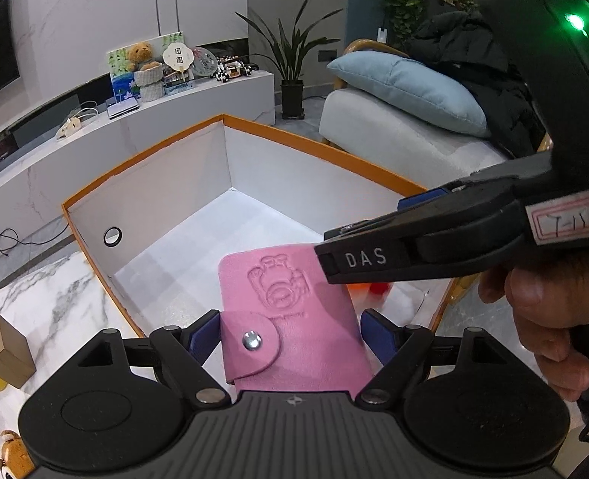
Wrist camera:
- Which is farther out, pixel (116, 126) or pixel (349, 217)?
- Pixel (116, 126).
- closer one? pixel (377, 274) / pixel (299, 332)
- Pixel (377, 274).
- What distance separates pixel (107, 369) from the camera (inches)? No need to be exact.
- 2 inches.
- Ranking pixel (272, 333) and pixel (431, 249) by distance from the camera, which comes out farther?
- Pixel (272, 333).
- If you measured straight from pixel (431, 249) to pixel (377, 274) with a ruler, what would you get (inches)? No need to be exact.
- 1 inch.
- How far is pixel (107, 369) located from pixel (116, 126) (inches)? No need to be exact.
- 50 inches.
